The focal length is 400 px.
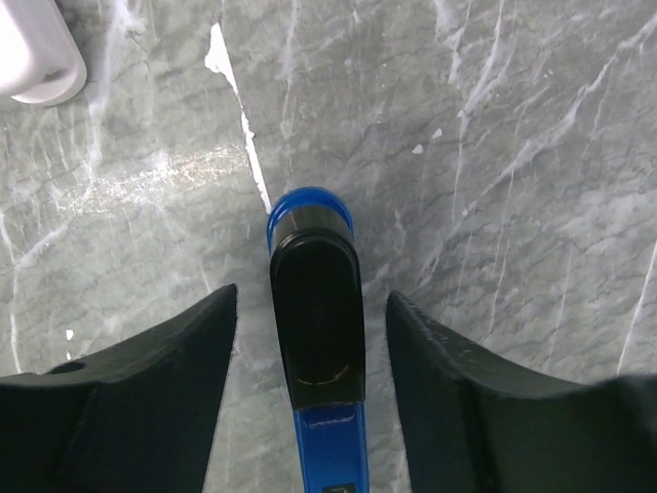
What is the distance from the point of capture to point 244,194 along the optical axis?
172mm

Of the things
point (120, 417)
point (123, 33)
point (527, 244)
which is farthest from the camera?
point (527, 244)

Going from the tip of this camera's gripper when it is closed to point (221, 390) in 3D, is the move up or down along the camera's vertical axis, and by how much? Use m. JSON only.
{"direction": "down", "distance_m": 0.026}

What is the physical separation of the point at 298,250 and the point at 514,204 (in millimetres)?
116

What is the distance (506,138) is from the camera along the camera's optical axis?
0.578 feet

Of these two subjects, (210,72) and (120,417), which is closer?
(120,417)

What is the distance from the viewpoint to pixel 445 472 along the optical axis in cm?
7.7

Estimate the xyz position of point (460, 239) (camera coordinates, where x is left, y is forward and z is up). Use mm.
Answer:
(-61, 183, 4)

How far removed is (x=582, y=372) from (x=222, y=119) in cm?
21.0

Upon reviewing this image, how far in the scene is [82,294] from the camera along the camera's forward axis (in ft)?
0.570

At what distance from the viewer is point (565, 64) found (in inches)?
6.78

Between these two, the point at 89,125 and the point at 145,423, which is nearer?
the point at 145,423

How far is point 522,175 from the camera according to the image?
7.07 inches

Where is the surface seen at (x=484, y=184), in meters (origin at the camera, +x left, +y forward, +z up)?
(-0.070, 0.179, 0.029)

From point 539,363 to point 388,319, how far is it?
10.7 centimetres

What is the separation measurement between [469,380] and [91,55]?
0.177 meters

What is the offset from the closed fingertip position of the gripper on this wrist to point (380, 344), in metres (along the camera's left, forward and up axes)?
(-0.031, 0.040, -0.027)

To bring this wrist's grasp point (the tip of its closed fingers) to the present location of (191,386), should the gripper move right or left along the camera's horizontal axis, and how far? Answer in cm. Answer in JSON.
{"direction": "left", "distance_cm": 2.8}

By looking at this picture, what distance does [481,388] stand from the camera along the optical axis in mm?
60

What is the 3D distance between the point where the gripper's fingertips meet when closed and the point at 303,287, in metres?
0.032

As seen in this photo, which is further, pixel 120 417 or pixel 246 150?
pixel 246 150

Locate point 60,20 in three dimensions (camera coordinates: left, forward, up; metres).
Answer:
(0.098, 0.146, 0.084)

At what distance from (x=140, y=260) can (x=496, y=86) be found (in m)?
0.171

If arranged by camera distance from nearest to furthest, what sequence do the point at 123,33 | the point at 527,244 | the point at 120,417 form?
the point at 120,417 → the point at 123,33 → the point at 527,244

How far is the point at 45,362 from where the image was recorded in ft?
0.583

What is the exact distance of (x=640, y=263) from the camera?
19.2 cm

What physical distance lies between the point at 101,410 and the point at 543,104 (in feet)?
0.635
